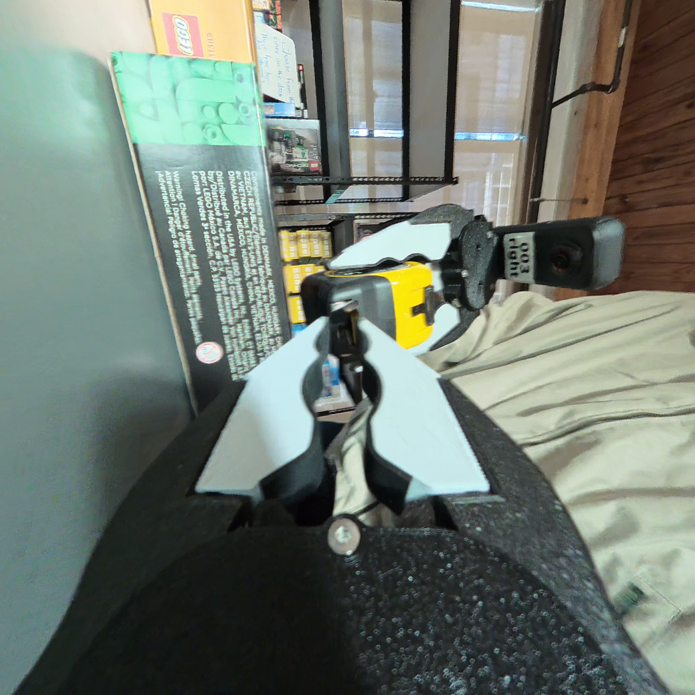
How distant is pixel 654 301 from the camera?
365mm

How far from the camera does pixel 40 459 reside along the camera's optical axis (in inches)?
2.58

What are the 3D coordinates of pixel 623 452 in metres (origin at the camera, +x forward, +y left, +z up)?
(0.275, -0.260, -0.099)

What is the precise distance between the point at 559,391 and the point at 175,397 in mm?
363

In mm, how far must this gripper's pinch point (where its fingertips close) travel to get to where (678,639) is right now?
301

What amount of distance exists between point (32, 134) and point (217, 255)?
0.225ft

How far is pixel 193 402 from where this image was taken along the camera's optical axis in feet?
0.508

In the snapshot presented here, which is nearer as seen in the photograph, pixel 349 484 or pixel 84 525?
pixel 84 525

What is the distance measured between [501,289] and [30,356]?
333.4 cm

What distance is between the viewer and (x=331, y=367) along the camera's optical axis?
73.00 inches

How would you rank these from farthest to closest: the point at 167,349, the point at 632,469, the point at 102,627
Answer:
1. the point at 632,469
2. the point at 167,349
3. the point at 102,627

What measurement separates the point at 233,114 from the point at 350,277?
88 millimetres

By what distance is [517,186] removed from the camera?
7.968 feet

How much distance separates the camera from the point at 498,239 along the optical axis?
24.3 cm

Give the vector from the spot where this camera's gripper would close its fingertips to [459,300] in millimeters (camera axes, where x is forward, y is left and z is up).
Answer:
(89, -93, 24)

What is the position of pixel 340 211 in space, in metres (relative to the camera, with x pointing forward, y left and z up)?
(2.190, 0.050, 1.021)

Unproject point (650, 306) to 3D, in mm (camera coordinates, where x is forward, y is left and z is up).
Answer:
(361, -376, 51)

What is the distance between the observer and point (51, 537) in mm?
66

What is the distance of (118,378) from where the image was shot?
0.320ft

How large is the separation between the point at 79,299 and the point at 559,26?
125.23 inches

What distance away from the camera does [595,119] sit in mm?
2230

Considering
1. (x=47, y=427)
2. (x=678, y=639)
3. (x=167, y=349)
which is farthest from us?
(x=678, y=639)

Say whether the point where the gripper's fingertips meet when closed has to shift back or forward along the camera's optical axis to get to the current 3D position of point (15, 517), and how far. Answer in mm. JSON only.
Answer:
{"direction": "back", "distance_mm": 94}

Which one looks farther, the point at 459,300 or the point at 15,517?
the point at 459,300

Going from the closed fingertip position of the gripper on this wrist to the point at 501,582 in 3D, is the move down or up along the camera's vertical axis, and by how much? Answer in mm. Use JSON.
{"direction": "down", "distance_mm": 51}

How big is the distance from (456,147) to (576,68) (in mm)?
1078

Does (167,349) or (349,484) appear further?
(349,484)
